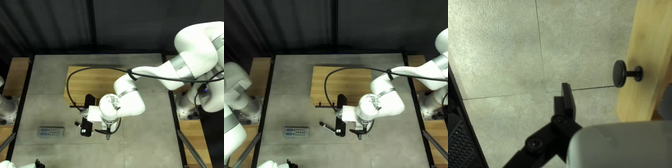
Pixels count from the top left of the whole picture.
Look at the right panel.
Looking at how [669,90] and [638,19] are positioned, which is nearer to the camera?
[669,90]

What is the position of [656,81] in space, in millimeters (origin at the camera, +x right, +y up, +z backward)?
(90, 2, -163)

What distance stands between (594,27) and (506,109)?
9.13 inches

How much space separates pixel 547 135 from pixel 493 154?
0.362m

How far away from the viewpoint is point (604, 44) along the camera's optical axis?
0.298 metres

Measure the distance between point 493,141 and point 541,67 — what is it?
21.7 centimetres

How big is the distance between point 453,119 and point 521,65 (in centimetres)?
42.4

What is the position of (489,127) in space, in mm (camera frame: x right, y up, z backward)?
(-156, -96, -359)

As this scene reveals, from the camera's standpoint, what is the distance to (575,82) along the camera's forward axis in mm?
327

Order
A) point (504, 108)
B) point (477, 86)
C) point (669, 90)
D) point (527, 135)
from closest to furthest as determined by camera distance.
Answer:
1. point (669, 90)
2. point (477, 86)
3. point (504, 108)
4. point (527, 135)

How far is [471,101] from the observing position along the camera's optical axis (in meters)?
0.327

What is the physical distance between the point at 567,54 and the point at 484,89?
17.4 centimetres

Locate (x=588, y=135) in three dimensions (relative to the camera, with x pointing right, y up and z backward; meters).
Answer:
(0.013, -0.024, -0.077)

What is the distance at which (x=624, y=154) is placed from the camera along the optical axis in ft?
0.223

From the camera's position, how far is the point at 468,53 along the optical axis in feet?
0.932

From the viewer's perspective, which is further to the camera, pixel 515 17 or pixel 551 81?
pixel 551 81

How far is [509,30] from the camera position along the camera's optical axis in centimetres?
27.3

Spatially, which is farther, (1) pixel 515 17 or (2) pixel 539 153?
(1) pixel 515 17

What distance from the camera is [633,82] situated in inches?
8.20

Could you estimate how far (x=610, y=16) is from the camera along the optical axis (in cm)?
27.8

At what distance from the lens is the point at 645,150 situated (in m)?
0.070

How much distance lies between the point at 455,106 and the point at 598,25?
32.0 centimetres

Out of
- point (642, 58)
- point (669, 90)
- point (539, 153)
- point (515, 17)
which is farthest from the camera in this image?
point (515, 17)
